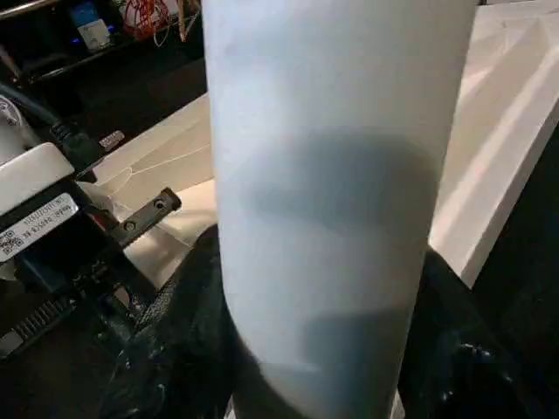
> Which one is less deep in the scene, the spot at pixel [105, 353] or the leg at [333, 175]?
The closer one is the leg at [333, 175].
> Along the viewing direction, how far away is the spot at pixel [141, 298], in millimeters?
Depth: 177 millimeters.
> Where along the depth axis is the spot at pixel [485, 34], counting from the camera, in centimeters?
Looks like 37.6 centimeters.
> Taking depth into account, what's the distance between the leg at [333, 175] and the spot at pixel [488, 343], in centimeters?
approx 4.2 centimeters
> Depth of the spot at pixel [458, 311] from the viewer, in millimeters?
The spot at pixel [458, 311] sits about 66 millimeters away.
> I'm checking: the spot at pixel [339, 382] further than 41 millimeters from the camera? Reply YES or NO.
YES
